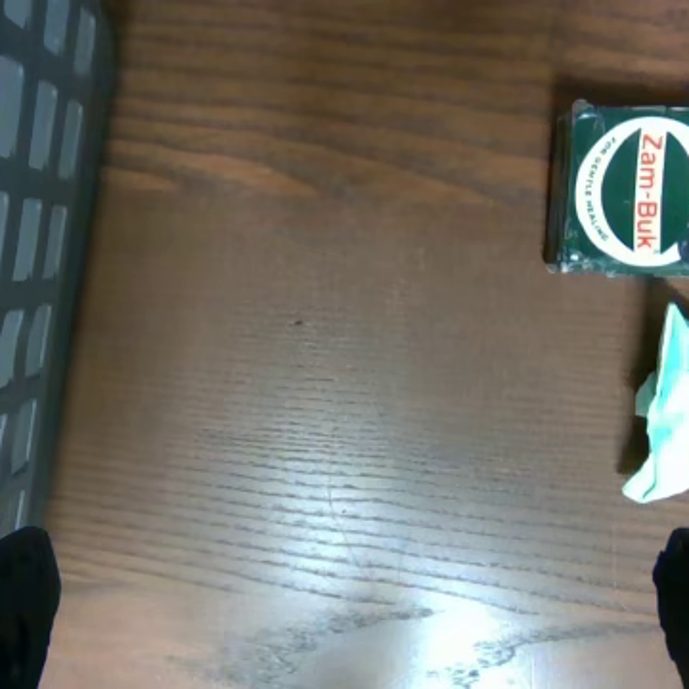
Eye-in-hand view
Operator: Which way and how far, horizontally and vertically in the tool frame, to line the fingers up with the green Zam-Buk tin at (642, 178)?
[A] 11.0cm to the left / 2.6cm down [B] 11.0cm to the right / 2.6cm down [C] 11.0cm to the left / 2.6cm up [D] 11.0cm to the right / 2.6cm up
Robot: D
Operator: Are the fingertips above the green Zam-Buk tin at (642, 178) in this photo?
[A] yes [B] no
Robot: B
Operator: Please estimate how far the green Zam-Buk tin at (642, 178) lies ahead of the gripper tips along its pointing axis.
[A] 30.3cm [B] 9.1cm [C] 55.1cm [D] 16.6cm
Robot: D
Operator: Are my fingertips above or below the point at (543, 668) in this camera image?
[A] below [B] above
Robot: B
